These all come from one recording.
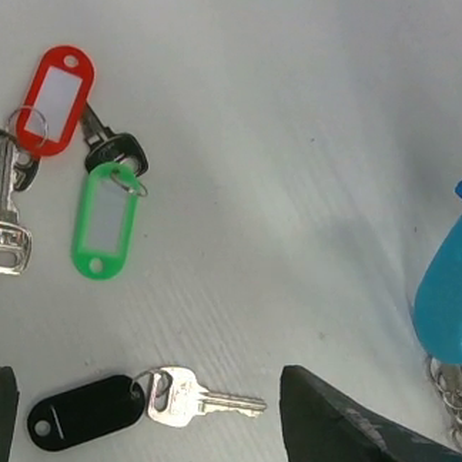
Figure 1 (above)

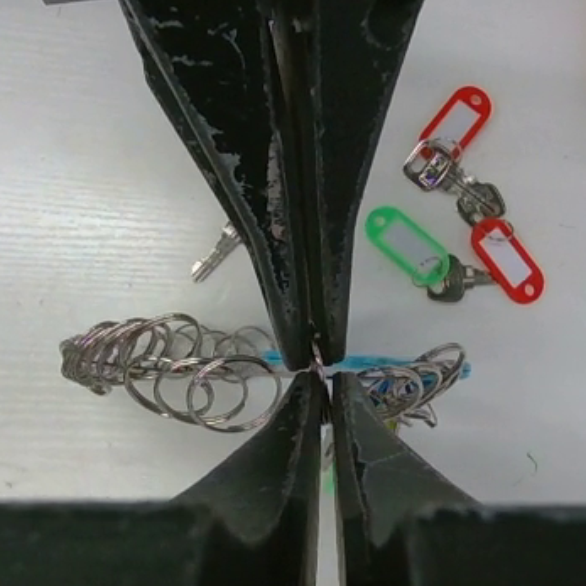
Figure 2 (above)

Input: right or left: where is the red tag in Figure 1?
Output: Left
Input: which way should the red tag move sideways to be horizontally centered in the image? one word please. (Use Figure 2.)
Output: Left
